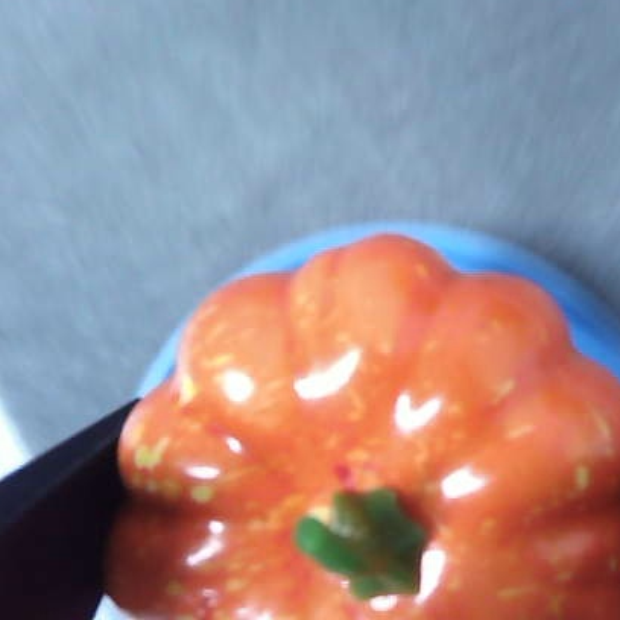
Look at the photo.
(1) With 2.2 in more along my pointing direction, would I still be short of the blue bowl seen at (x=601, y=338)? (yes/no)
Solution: yes
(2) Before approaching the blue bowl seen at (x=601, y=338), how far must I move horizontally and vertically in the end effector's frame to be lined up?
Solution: 2.6 in right, 1.0 in down
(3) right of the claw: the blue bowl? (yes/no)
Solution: yes
